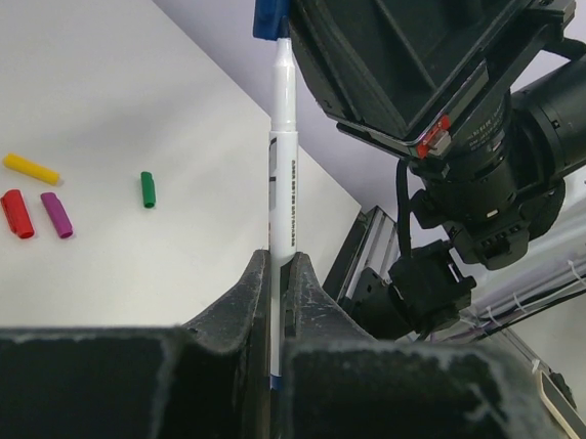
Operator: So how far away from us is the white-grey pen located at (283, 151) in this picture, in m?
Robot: 0.134 m.
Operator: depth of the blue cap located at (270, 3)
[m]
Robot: 0.123 m.
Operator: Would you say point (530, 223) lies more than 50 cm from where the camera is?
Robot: Nope.
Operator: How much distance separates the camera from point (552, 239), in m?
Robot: 0.389 m.
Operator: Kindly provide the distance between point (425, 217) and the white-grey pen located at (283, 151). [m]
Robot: 0.188 m.
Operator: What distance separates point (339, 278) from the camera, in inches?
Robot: 21.6 in.
